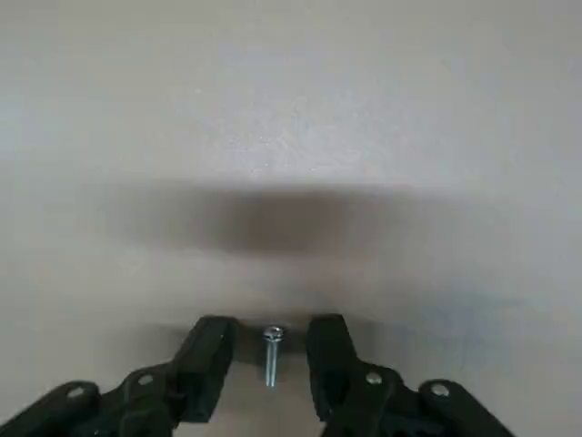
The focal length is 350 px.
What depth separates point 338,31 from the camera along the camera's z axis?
0.146 m

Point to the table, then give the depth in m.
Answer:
[291, 109], 0.150 m

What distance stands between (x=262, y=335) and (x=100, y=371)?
0.080 meters

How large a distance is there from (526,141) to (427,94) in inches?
1.85

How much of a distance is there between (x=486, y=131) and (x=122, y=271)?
0.563 ft

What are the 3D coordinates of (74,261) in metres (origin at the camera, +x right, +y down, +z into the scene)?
(-0.101, 0.018, 0.160)

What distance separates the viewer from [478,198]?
15.1 centimetres

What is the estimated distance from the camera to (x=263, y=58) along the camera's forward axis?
0.148 metres

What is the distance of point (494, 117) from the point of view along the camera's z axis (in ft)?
0.484

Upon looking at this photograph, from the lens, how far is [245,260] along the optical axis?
0.158 m

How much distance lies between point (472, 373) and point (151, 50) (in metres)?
0.202

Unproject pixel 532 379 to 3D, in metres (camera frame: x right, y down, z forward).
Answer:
(0.109, 0.072, 0.160)

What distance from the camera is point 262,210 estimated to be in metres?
0.155

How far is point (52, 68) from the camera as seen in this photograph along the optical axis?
0.151m

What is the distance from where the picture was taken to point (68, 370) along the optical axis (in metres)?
0.166

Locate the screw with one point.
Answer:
[273,352]
